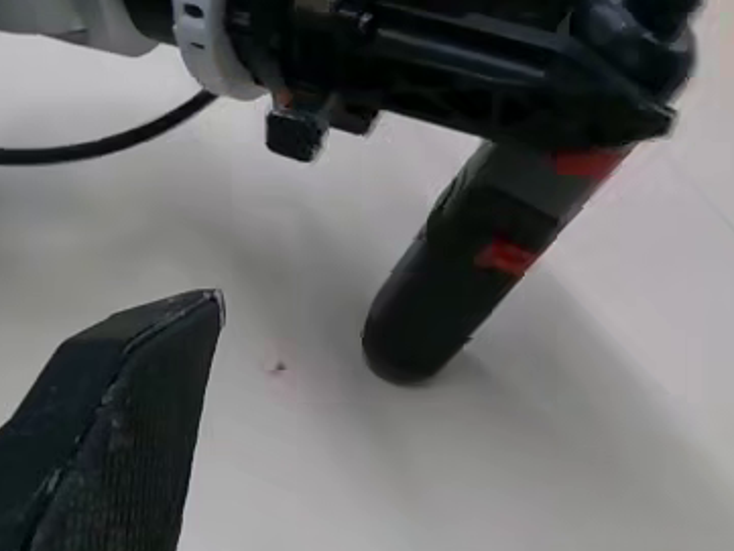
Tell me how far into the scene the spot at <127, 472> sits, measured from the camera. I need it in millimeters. Approx. 73 mm
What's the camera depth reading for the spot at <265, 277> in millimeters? Approx. 296 mm
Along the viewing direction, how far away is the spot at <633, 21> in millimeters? Approx. 171 mm
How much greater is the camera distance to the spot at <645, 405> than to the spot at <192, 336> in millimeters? Approx. 196 mm
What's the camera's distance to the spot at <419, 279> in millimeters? Approx. 251 mm
